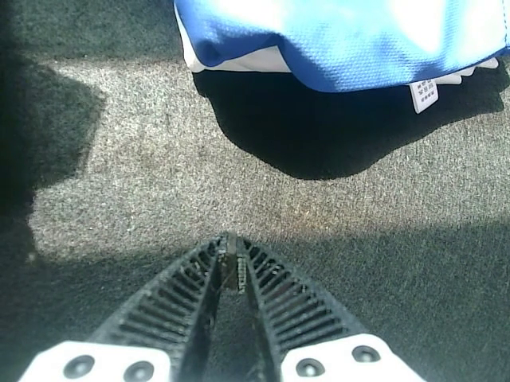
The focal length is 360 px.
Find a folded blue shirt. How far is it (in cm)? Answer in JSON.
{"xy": [335, 40], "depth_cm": 13.4}
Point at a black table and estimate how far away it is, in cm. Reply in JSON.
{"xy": [120, 143], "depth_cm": 16.1}
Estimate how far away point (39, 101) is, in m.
0.159
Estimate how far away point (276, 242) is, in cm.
16.5
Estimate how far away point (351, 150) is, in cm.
18.5
